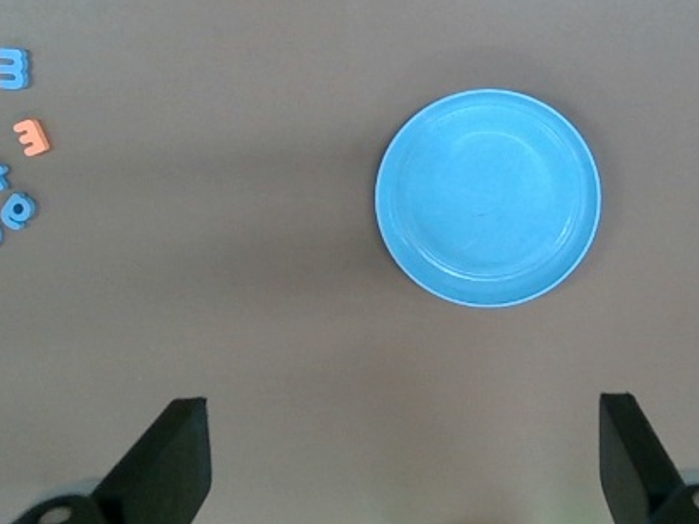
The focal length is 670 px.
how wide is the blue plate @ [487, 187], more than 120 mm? yep
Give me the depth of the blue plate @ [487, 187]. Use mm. 599 mm
